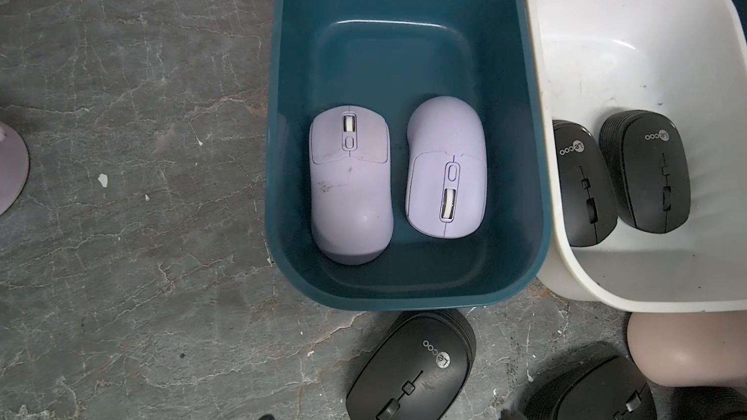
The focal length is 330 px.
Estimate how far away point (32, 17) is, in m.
0.264
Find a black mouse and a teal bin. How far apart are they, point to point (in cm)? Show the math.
Black mouse: at (413, 377), depth ≈ 20.5 cm
Teal bin: at (383, 41), depth ≈ 28.1 cm
Difference in the image plane ≈ 24.2 cm
Depth difference = 28.1 - 20.5 = 7.6 cm
Straight-line distance = sqrt(difference in the image plane^2 + depth difference^2) = sqrt(24.2^2 + 7.6^2) = 25.4 cm
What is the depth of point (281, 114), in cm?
20.0
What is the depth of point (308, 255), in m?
0.228
